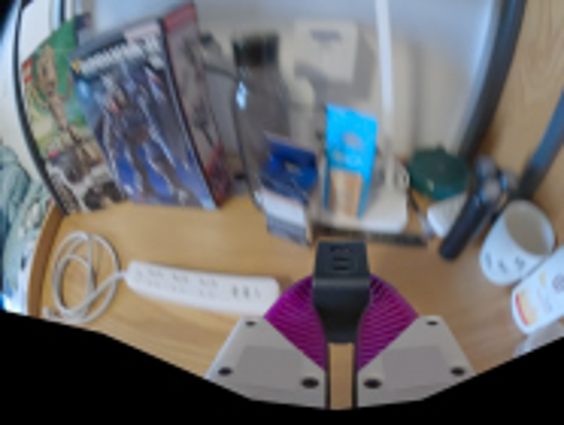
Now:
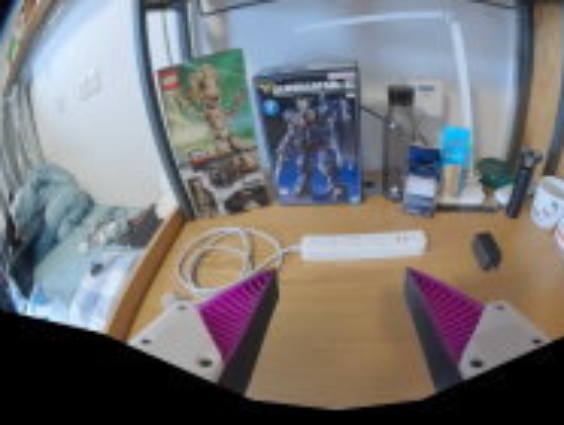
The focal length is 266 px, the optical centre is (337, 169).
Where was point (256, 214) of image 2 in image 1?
[111, 213]
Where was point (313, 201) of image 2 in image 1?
[162, 203]
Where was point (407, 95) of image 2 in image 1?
[265, 51]
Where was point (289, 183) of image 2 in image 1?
[129, 180]
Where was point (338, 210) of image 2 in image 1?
[189, 218]
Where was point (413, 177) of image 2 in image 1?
[269, 194]
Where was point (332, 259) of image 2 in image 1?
[160, 298]
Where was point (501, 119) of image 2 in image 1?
[460, 92]
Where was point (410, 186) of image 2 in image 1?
[268, 204]
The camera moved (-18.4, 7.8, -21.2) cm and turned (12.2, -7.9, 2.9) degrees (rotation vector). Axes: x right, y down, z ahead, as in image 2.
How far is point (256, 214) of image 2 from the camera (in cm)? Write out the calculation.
Same point in image 1: (111, 213)
Lens distortion: too large to triangulate
Estimated depth ≈ 59.2 cm
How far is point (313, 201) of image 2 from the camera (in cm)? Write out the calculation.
Same point in image 1: (162, 203)
Lens distortion: too large to triangulate
Estimated depth ≈ 59.9 cm
